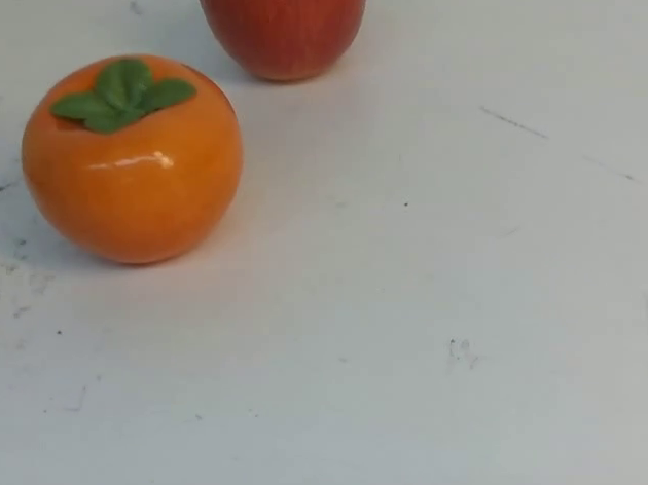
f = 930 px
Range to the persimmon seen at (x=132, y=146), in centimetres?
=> Close to 33.3 centimetres.
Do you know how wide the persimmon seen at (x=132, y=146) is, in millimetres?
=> My estimate is 80 millimetres.
